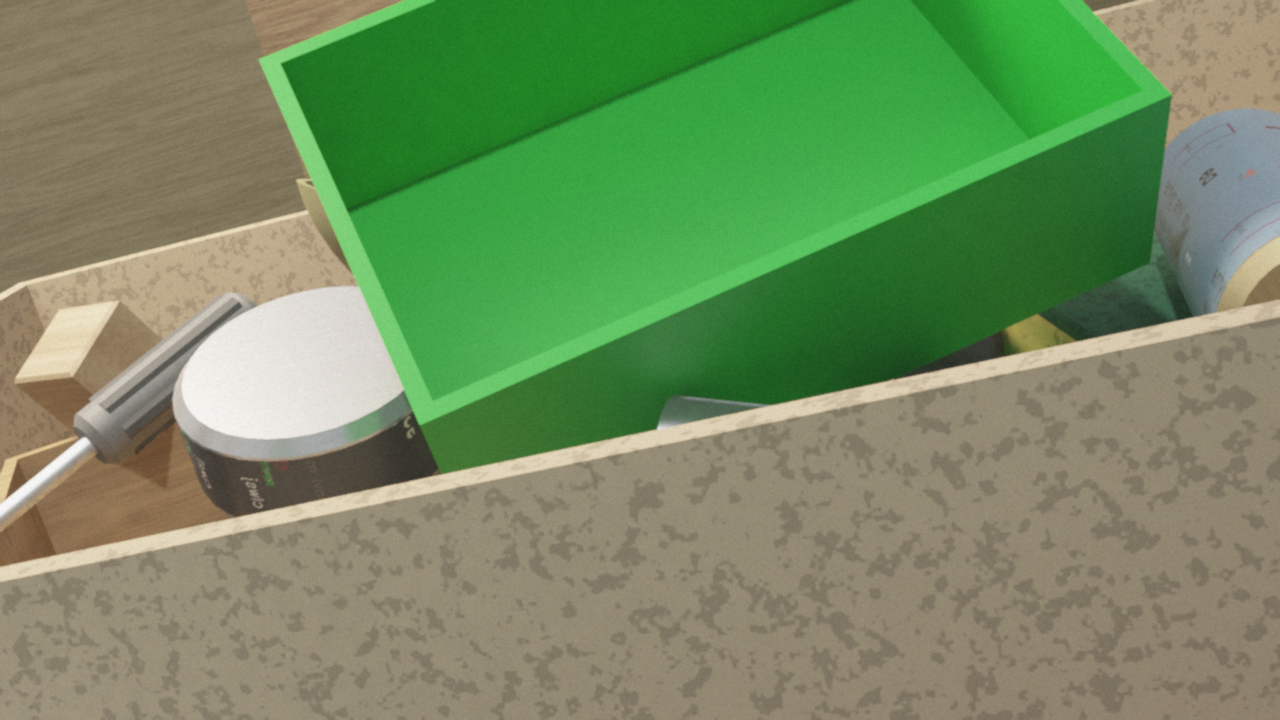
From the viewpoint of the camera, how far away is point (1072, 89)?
45.7 centimetres

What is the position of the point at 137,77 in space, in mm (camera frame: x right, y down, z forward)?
(-1022, -575, 3489)

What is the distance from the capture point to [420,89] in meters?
0.501

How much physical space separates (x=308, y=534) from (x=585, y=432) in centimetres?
8.3

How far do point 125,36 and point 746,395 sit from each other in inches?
129.14

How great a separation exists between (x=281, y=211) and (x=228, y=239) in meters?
2.908

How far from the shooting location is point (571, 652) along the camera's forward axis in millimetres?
361

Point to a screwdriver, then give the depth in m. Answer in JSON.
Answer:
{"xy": [129, 405], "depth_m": 0.596}

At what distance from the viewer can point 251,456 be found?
1.607 feet

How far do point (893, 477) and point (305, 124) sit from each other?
0.667ft

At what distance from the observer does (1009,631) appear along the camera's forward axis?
0.344m

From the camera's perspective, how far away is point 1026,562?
33.9 centimetres

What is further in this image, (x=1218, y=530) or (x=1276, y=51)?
(x=1276, y=51)

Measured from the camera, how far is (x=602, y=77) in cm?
52.6

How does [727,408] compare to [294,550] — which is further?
[727,408]

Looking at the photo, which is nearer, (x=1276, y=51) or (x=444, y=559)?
(x=444, y=559)

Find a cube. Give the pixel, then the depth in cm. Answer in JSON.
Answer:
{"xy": [83, 356], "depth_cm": 65.1}

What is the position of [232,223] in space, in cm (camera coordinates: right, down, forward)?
(-85.4, -28.6, 359.4)

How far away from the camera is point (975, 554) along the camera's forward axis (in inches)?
13.38
